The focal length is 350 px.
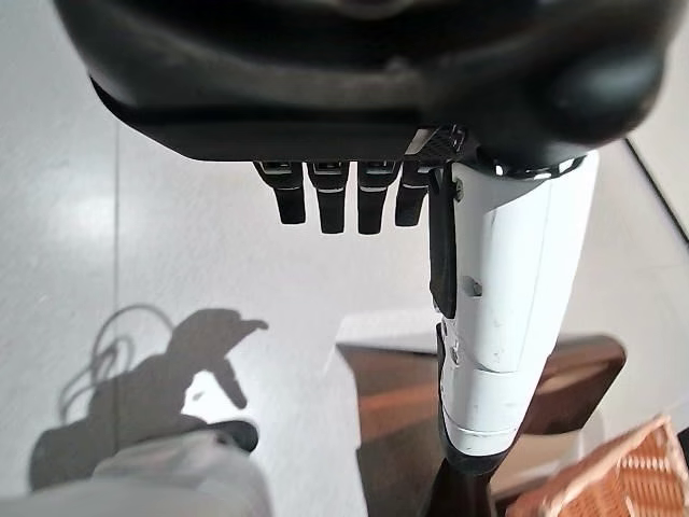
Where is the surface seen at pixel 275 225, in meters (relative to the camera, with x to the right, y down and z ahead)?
(-0.158, -0.056, 0.702)

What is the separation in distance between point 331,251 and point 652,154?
163.1 centimetres

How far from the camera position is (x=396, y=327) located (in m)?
0.727

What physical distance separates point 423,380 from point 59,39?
97.9cm

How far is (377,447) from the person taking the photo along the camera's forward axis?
0.620 metres

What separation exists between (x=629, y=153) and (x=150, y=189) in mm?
1837

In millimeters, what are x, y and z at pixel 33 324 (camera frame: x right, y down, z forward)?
(-454, 101, 494)

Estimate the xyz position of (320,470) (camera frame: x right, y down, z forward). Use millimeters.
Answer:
(-54, 356, 573)

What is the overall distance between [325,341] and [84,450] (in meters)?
0.376

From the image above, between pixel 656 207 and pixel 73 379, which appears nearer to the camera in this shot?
pixel 73 379

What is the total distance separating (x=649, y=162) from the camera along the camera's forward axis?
152.6cm

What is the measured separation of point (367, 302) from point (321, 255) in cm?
13.6

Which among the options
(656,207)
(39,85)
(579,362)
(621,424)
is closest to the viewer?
(579,362)

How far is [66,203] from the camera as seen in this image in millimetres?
566

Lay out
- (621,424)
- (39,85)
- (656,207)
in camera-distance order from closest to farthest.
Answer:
(39,85), (621,424), (656,207)

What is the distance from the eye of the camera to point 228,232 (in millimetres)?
656

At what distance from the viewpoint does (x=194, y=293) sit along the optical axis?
59.1 cm

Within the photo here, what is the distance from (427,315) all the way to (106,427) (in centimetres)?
59.4

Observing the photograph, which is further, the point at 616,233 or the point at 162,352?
the point at 616,233

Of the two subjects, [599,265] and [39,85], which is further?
[599,265]

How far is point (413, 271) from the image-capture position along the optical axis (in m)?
0.800

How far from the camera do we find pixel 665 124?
1.502 meters

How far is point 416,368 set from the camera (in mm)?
707
